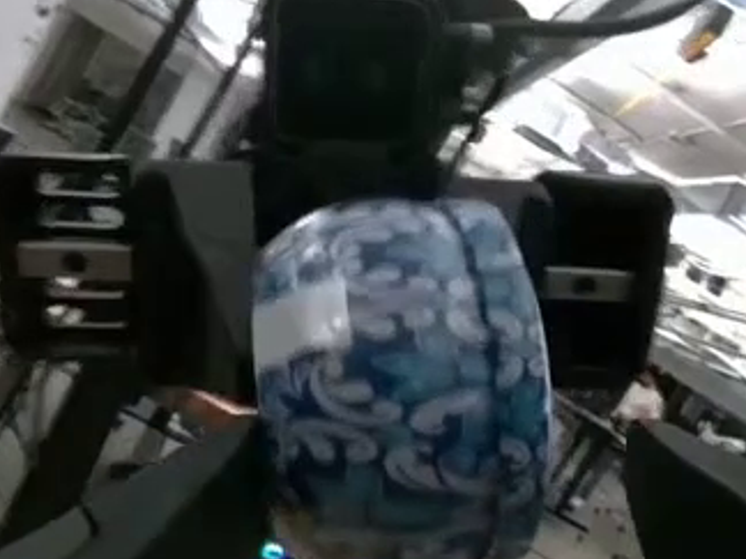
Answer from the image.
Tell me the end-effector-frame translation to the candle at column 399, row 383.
left: 0.008 m, up: 0.012 m, back: 0.003 m
